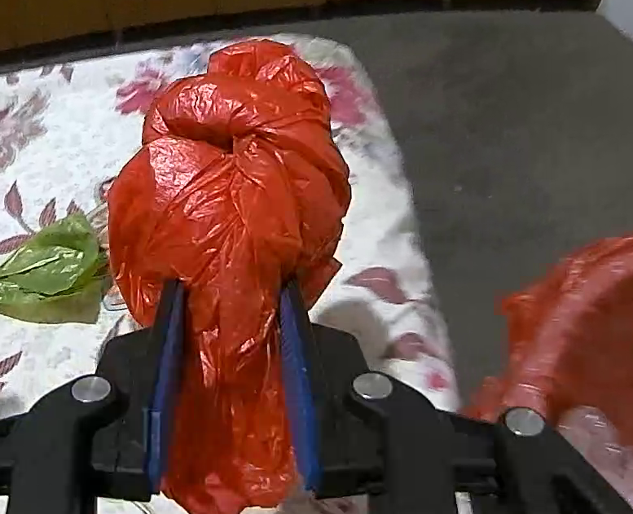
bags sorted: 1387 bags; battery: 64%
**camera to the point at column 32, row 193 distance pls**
around 12.2 in

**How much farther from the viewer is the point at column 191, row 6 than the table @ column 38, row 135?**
around 44.1 in

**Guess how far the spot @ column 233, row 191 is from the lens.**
around 4.6 in

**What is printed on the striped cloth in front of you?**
It's not striped; it's floral.

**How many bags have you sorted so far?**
1387 bags

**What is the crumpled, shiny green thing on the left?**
It looks like a green plastic bag.

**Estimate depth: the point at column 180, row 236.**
around 4.5 in

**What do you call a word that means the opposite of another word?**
An antonym

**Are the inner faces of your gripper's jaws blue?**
Yes, the inner faces of the jaws are blue.

